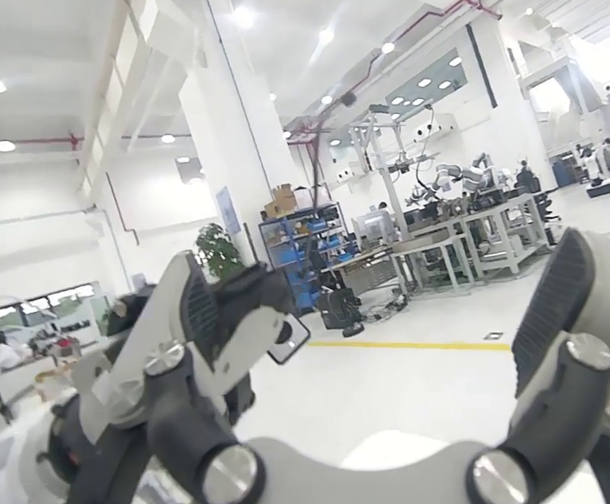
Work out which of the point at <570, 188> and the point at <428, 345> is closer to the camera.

The nearer to the camera, of the point at <570, 188> and the point at <428, 345>, is the point at <428, 345>.

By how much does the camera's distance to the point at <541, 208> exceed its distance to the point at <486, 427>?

Measured from the camera, the point at <541, 208> sits behind the point at <486, 427> by 2.46 m.

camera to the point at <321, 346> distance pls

The point at <321, 346> appears at a camera distance of 3.83 m.

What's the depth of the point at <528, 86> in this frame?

The camera sees the point at <528, 86> at a depth of 5.36 m.

